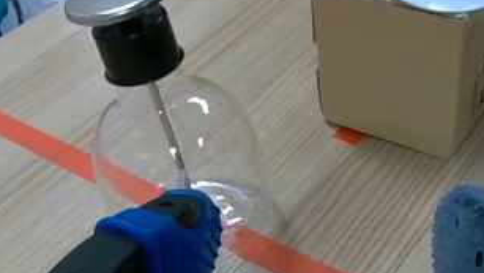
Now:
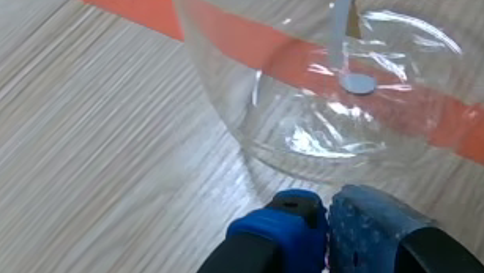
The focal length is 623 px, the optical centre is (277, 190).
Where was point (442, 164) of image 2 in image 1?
[233, 262]
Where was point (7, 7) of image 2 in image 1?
out of view
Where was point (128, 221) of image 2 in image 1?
out of view
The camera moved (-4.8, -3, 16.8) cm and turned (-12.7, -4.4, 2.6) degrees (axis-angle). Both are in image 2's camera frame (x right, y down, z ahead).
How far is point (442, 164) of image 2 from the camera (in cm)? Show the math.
In image 1: (233, 262)
Lens distortion: small
Without the rotation = (233, 262) rotated by (12.7, 4.4, -2.6) degrees = (281, 124)
Shift in x = 281 − 442 = -161 px
Pixels from centre = 281 − 277 = 4 px
Depth = (focal length × move right − pixels from centre × move ahead) ÷ shift = (623 × (-4.8) − 4 × 16.8) ÷ (-161) = (-2990.4 − 67.2) ÷ (-161) = -3057.6 ÷ (-161) = 19.0 cm
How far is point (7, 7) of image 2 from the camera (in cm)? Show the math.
In image 1: out of view, so can't triangulate
Depth by eye ≈ 28.7 cm
